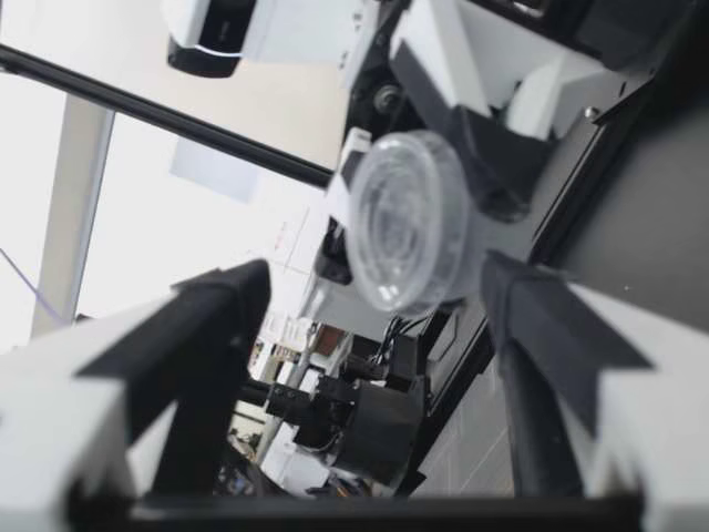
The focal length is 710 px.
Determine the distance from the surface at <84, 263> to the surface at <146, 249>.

The distance separating the surface at <84, 263> and the surface at <146, 249> is roughly 0.36 m.

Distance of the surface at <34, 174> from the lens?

The camera's distance to the surface at <34, 174> comes out to 3.54 m.

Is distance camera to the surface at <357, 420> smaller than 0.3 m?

no

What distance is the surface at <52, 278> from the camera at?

The camera's distance to the surface at <52, 278> comes out to 3.84 m.

